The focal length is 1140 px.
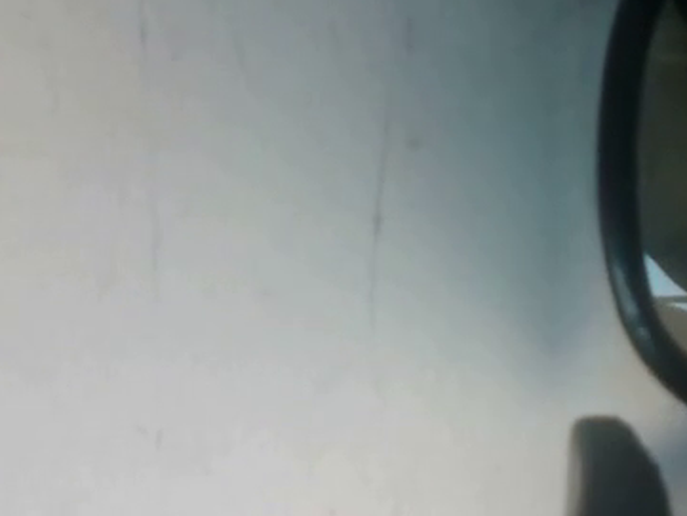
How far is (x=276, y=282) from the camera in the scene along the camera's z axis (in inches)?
5.09

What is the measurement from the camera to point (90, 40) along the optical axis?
12.3 cm

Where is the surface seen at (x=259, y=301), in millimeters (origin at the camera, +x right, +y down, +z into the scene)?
(-9, 5, 129)

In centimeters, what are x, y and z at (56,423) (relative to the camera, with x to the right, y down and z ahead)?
(-3.2, 1.9, 13.1)

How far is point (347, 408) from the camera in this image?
0.13 meters

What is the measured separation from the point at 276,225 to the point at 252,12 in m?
0.02

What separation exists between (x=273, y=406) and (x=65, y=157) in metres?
0.04

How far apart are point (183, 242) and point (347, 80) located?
0.03 meters

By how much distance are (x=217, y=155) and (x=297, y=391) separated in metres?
0.03

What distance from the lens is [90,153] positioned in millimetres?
125

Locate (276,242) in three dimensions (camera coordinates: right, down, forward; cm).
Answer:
(-0.7, -0.2, 12.8)

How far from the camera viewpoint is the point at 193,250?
0.420ft

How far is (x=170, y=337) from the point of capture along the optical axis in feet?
0.42

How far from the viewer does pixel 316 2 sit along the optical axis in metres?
0.12

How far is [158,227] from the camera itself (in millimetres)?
127

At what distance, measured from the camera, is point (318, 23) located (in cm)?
12.5

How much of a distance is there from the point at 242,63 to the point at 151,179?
0.053 feet
